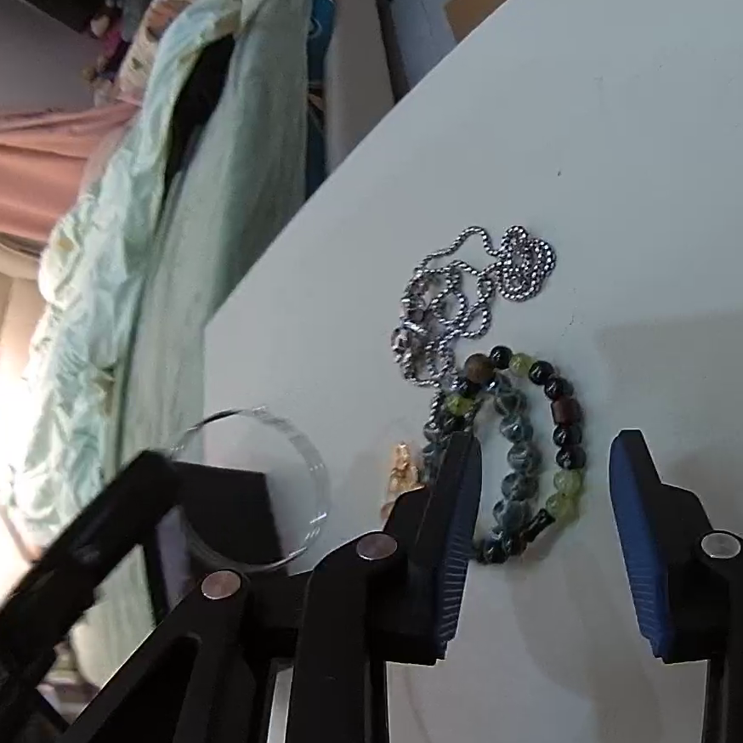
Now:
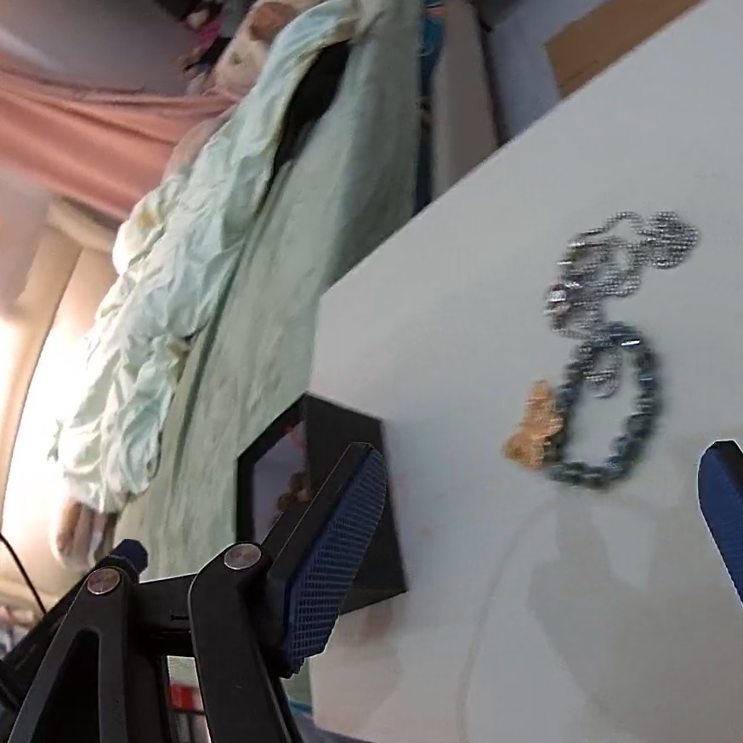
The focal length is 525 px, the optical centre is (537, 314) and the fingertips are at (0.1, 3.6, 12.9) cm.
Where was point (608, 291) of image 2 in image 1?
[458, 331]
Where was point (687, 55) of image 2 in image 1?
[542, 14]
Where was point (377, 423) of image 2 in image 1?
[261, 479]
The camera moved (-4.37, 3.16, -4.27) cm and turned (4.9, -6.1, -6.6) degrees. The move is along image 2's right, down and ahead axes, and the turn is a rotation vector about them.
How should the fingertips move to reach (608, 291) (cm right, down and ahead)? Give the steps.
In image 1: (458, 331)
Lens distortion: small
Corrected for the turn = (458, 331) rotated by (-4.9, 6.1, 6.6) degrees = (510, 370)
Parallax in x = 510 - 608 = -98 px
Pixels from centre = 510 - 537 = -27 px
Depth = (focal length × move right - pixels from centre × move ahead) / parallax = (525 × (-4.37) - (-27) × (-4.27)) / (-98) = (-2294.25 - 115.29) / (-98) = -2409.54 / (-98) = 24.6 cm
Right of the camera = (x - centre x) × depth / focal length = (608 - 537) × 24.6 / 525 = 3.3 cm
Down from the camera = (y - centre y) × depth / focal length = (291 - 314) × 24.6 / 525 = -1.1 cm
From the fingertips = (right, down, depth) - fingertips = (3.3, -1.1, 24.6) - (0.1, 3.6, 12.9) = (3.2, -4.7, 11.7) cm
Is that point where the fingertips would close? no
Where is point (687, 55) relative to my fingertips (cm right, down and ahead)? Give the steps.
In image 1: (542, 14)
Lens distortion: too large to triangulate
Depth by eye ≈ 26.8 cm
Right of the camera ≈ 8.7 cm
Down from the camera ≈ -15.0 cm
From the fingertips = (right, down, depth) - fingertips = (8.7, -15.0, 26.8) - (0.1, 3.6, 12.9) = (8.6, -18.6, 13.9) cm
Is that point where the fingertips would close? no
